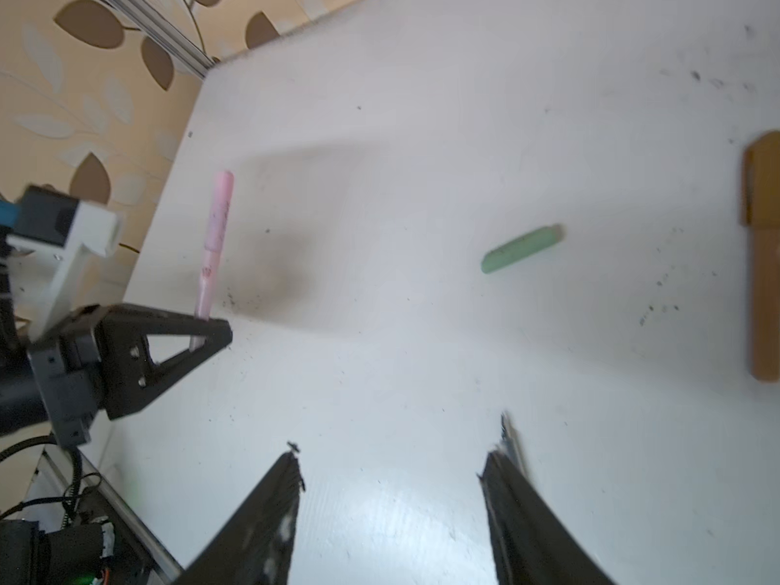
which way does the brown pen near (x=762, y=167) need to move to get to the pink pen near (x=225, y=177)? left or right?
left
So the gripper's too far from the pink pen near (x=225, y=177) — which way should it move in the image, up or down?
up
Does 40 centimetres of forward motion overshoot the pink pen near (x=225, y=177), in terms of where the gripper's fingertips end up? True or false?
true
